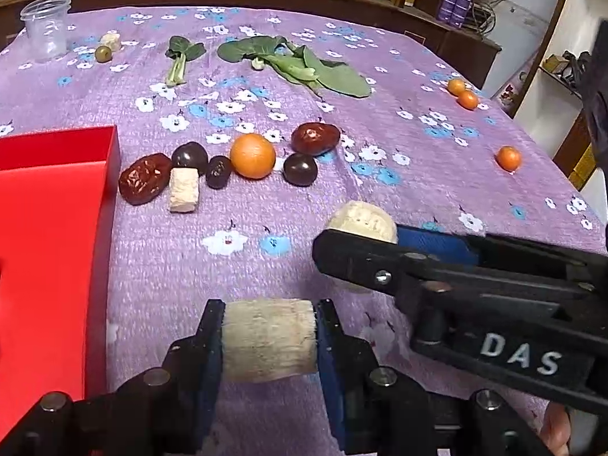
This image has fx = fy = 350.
(1) Could you tell me the width of the dark date at (146, 177)? Measure in cm. Digits only.
Solution: 2.9
(2) What distance is the dark date at (146, 177) from the camera at? Measure in cm. Digits only.
Solution: 22.6
